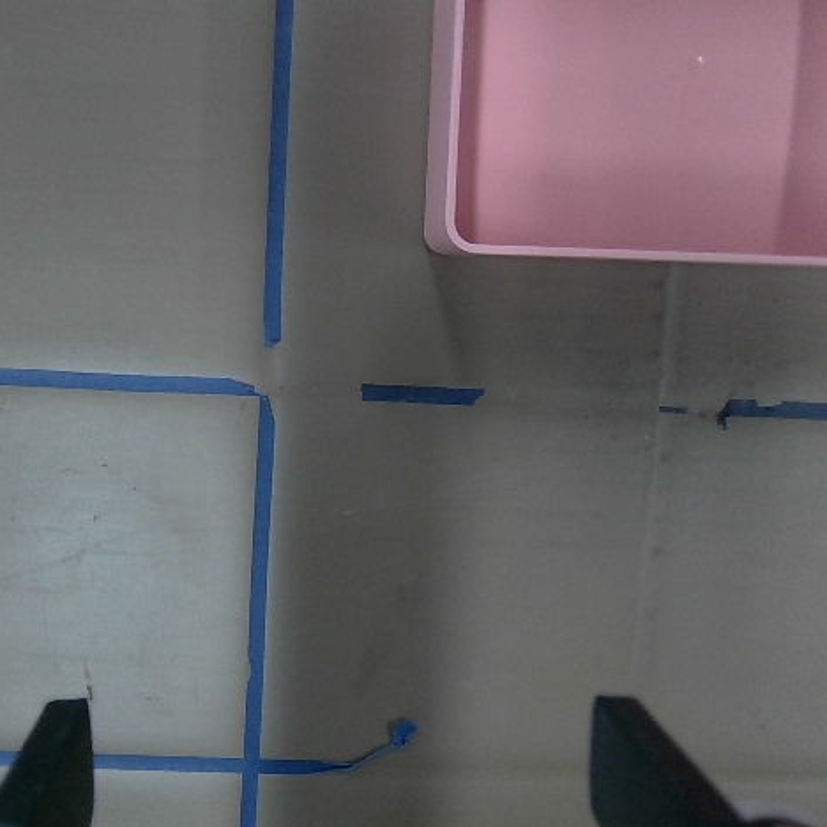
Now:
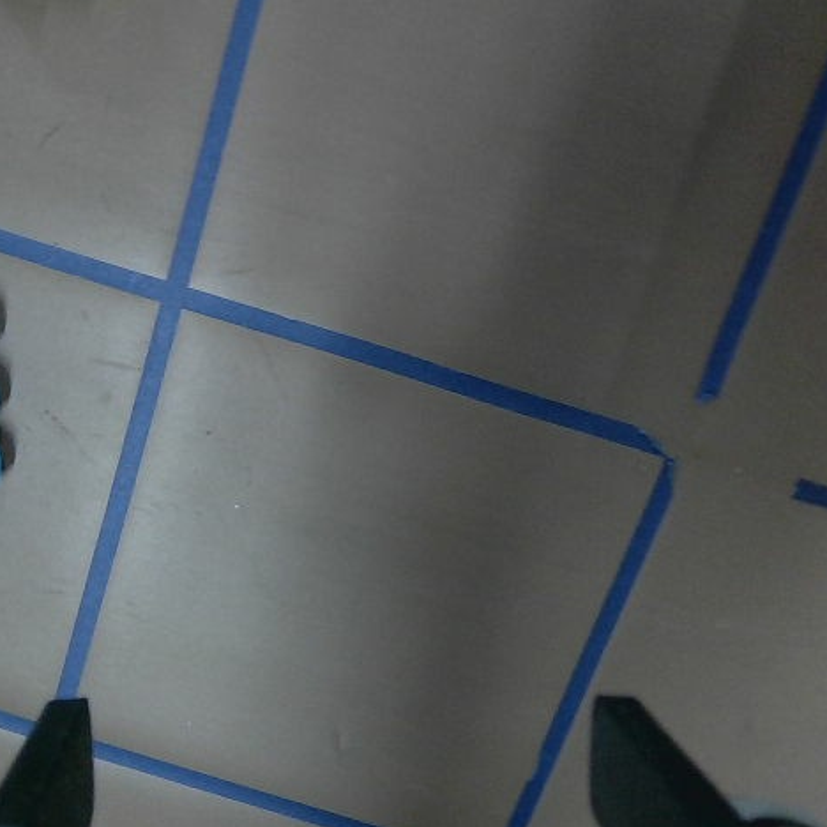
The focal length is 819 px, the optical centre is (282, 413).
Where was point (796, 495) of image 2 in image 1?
[363, 398]
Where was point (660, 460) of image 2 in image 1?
[256, 398]
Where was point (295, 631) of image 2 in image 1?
[31, 609]
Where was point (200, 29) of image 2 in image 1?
out of view
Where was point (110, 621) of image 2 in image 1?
out of view
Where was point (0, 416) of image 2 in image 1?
out of view
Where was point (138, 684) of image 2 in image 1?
out of view
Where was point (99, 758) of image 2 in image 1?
out of view
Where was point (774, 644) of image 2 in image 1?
[393, 516]
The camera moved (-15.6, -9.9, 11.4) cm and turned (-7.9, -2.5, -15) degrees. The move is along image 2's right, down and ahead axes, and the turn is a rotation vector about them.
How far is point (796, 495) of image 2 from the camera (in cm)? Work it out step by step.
Match in image 1: (363, 398)
Lens distortion: small
Corrected for the turn = (363, 398) rotated by (7.9, 2.5, 15) degrees = (416, 312)
Parallax in x = 416 - 796 = -380 px
Pixels from centre = 416 - 282 = 134 px
Depth = (focal length · move right - pixels from centre · move ahead) / parallax = (819 · (-15.6) - 134 · 11.4) / (-380) = (-12776.4 - 1527.6) / (-380) = -14304 / (-380) = 37.6 cm
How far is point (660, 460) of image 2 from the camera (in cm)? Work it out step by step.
Match in image 1: (256, 398)
Lens distortion: small
Corrected for the turn = (256, 398) rotated by (7.9, 2.5, 15) degrees = (311, 284)
Parallax in x = 311 - 660 = -349 px
Pixels from centre = 311 - 282 = 29 px
Depth = (focal length · move right - pixels from centre · move ahead) / parallax = (819 · (-15.6) - 29 · 11.4) / (-349) = (-12776.4 - 330.6) / (-349) = -13107 / (-349) = 37.6 cm
